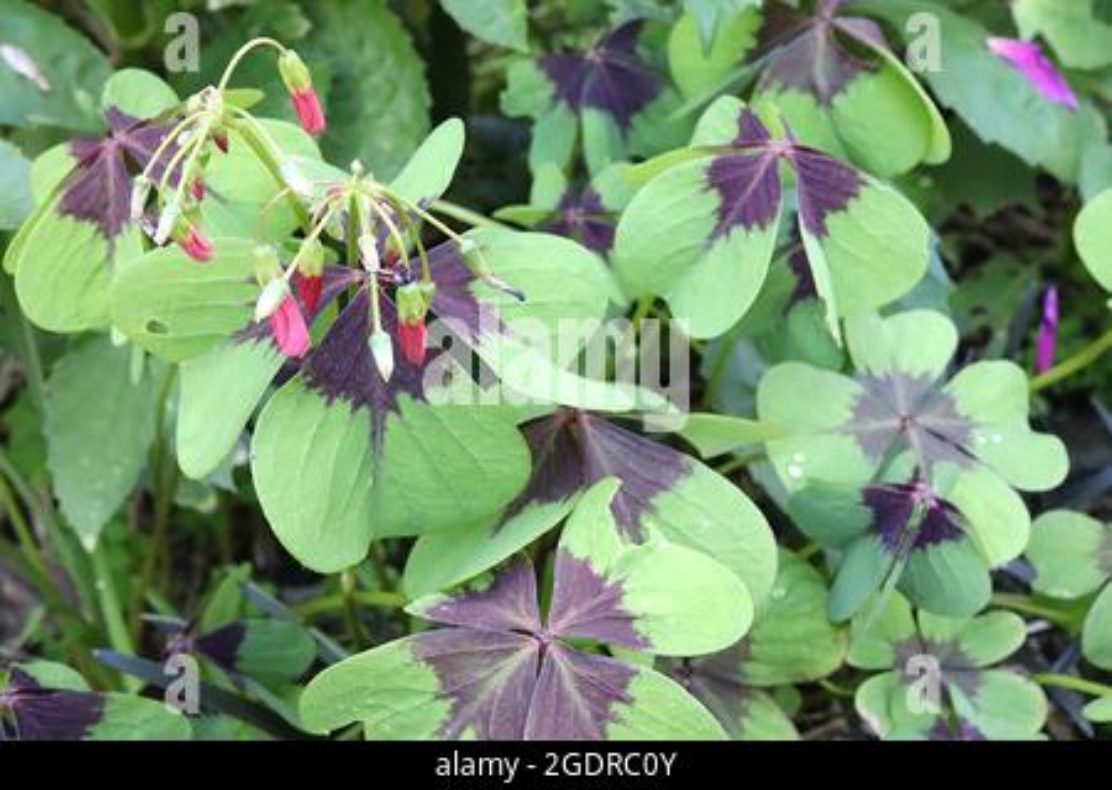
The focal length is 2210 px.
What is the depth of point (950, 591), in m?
0.462
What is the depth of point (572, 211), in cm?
50.9
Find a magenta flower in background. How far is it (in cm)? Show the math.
Position in the image: (1048, 332)
Opposite edges: (1044, 371), (1053, 287)
Size in the image = sqrt((1053 - 1044)**2 + (371 - 287)**2) = 84 px
Physical size ~ 2.0 cm
Depth = focal length * physical size / size in the image = 2210 * 2.0 / 84 = 52.6 cm
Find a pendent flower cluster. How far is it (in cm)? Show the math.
Position in the image: (315, 208)
Opposite edges: (161, 119), (423, 312)
Size in the image = sqrt((423 - 161)**2 + (312 - 119)**2) = 325 px
Physical size ~ 5.9 cm
Depth = focal length * physical size / size in the image = 2210 * 5.9 / 325 = 40.1 cm
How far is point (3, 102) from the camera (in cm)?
52.9
